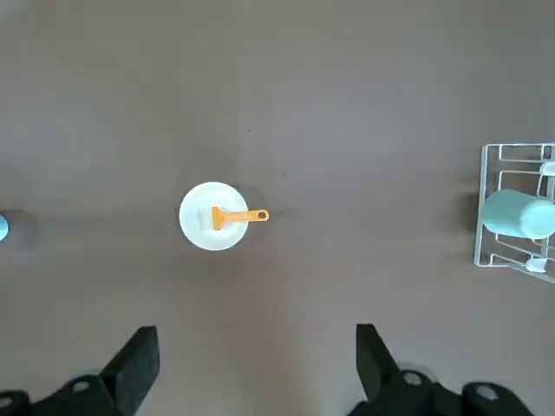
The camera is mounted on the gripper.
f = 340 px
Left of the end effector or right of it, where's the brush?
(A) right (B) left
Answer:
(B) left
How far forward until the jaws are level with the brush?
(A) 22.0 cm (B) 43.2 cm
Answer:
(B) 43.2 cm
